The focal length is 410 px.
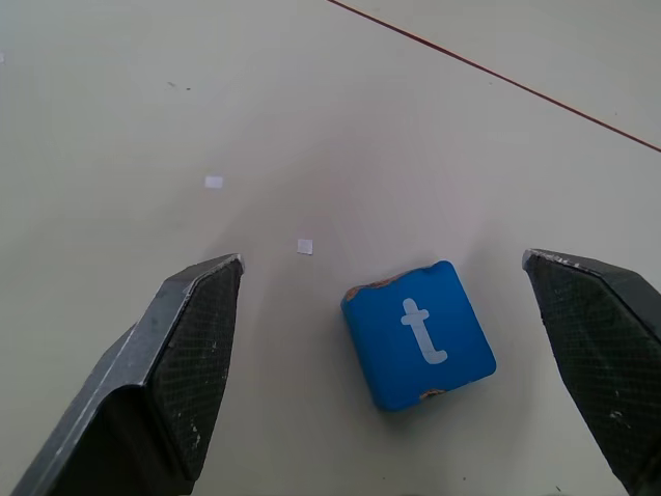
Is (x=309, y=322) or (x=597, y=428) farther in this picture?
(x=309, y=322)

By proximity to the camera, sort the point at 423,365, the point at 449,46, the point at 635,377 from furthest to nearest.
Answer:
the point at 449,46 → the point at 423,365 → the point at 635,377

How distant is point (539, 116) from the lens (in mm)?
151

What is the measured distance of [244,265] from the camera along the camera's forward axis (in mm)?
108

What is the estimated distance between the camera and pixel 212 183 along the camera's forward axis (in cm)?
12.1

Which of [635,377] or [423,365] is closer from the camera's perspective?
[635,377]

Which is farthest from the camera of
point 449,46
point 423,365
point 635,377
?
point 449,46

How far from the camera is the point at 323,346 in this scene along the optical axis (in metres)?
0.11

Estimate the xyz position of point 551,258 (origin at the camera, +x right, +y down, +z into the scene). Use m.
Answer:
(0.048, 0.002, 0.090)

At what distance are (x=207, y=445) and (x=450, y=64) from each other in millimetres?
151

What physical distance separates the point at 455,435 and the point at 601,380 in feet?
0.13

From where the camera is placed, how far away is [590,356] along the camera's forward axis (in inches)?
2.95

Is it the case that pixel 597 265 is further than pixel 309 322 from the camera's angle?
No

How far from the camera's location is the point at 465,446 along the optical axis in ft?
0.33

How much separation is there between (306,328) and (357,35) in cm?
11.6

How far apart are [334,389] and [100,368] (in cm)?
5.9

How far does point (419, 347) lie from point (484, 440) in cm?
2.9

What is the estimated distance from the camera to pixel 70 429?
5.2cm

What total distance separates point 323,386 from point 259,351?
1.8 cm

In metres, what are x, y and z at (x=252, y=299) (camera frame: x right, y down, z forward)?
(-0.021, 0.014, 0.109)

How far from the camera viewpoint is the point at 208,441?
73 millimetres

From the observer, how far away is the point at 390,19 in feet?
0.52

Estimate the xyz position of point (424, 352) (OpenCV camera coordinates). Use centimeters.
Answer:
(2.2, 2.5, 9.7)
